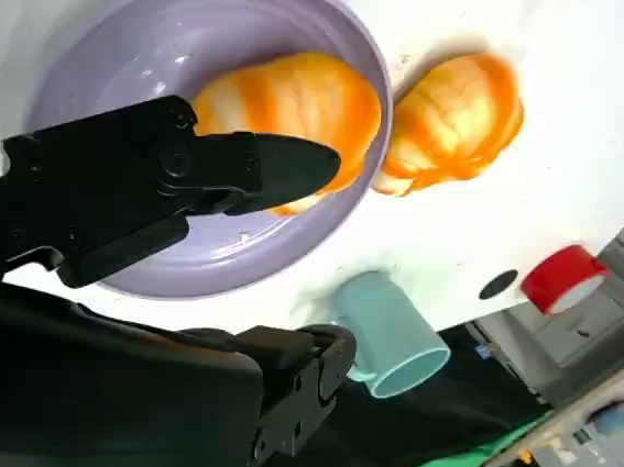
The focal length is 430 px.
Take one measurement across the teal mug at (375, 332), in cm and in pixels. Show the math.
Physical size: about 11.9 cm
Edges: (339, 287), (418, 385)
Apparent size = sqrt((418 - 339)^2 + (385 - 287)^2) = 126 px
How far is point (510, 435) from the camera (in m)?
0.91
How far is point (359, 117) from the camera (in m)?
0.22
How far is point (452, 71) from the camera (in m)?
0.24
